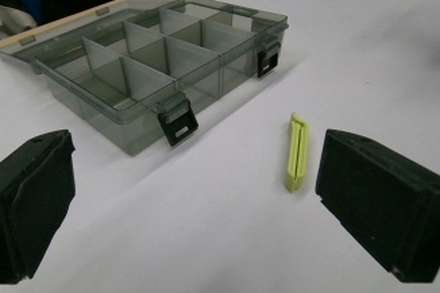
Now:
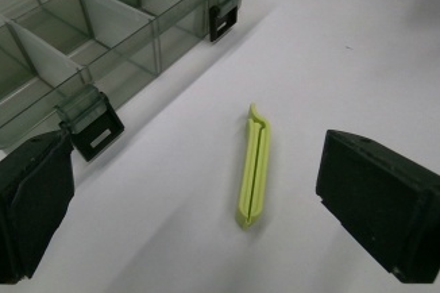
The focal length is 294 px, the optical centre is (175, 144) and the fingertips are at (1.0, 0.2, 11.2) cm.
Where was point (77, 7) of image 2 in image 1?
[162, 53]
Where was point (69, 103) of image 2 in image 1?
[166, 101]
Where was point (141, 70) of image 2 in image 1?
[206, 95]
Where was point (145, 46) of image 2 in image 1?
[213, 72]
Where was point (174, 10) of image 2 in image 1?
[235, 50]
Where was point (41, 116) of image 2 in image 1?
[144, 110]
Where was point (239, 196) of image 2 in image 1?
[287, 166]
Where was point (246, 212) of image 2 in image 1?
[293, 173]
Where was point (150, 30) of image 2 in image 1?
[218, 62]
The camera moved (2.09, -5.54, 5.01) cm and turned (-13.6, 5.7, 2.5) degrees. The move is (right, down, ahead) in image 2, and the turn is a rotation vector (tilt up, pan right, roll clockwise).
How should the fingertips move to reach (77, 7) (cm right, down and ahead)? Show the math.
In image 1: (162, 53)
Lens distortion: small
With the camera's turn undone = (162, 53) rotated by (13.6, -5.7, -2.5) degrees = (123, -31)
Disparity in x = 123 - 77 = 46 px
Pixels from centre = 123 - 175 = -52 px
Depth = (focal length · move right - pixels from centre · move ahead) / disparity = (294 · 2.09 - (-52) · 5.01) / 46 = (614.46 - (-260.52)) / 46 = 874.98 / 46 = 19.0 cm
Right of the camera ≈ -6.4 cm
Down from the camera ≈ -9.0 cm
Offset = (right, down, depth) - fingertips = (-6.4, -9.0, 19.0) - (1.0, 0.2, 11.2) = (-7.4, -9.2, 7.8) cm
Between the fingers? no
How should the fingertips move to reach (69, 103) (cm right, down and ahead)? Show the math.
In image 1: (166, 101)
Lens distortion: small
With the camera's turn undone = (166, 101) rotated by (13.6, -5.7, -2.5) degrees = (131, 26)
Disparity in y = 26 - 103 = -77 px
Pixels from centre = 26 - 144 = -118 px
Depth = (focal length · move down - pixels from centre · move ahead) / disparity = (294 · (-5.54) - (-118) · 5.01) / (-77) = (-1628.76 - (-591.18)) / (-77) = -1037.58 / (-77) = 13.5 cm
Right of the camera = (x - centre x) · depth / focal length = (69 - 175) · 13.5 / 294 = -4.9 cm
Down from the camera = (y - centre y) · depth / focal length = (103 - 144) · 13.5 / 294 = -1.9 cm
Offset = (right, down, depth) - fingertips = (-4.9, -1.9, 13.5) - (1.0, 0.2, 11.2) = (-5.9, -2.1, 2.3) cm
Between the fingers? no
